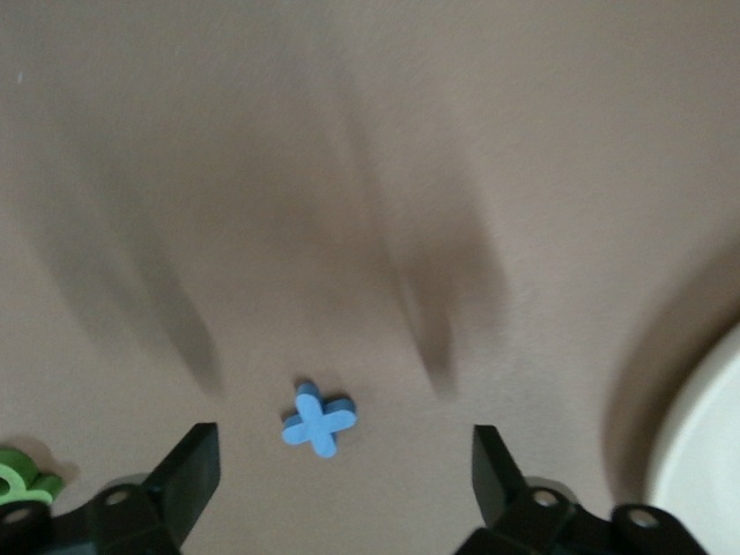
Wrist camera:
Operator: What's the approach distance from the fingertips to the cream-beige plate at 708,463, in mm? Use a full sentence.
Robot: In the gripper's forward direction, the gap from the tips to the cream-beige plate at 708,463 measures 6 mm.
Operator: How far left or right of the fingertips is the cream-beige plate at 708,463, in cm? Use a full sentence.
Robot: The off-center distance of the cream-beige plate at 708,463 from the gripper centerline is 13.9 cm to the right.
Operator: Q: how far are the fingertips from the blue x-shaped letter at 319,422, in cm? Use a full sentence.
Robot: The blue x-shaped letter at 319,422 is located 1.4 cm from the end effector's fingertips.
